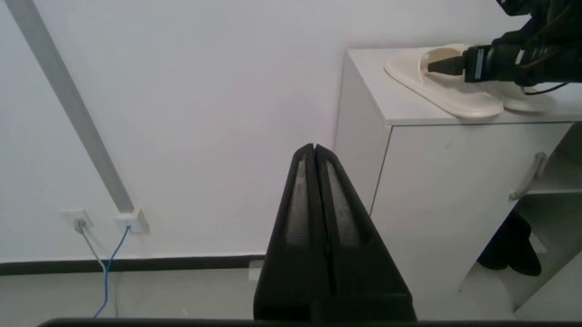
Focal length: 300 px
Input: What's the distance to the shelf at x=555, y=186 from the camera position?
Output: 24.6 in
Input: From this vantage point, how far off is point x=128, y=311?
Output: 39.0 in
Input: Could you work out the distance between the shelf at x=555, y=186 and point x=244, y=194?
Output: 29.3 in
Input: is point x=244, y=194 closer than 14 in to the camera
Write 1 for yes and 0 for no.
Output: 0
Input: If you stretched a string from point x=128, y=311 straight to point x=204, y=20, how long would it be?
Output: 37.6 in
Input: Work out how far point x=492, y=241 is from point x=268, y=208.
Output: 24.3 in
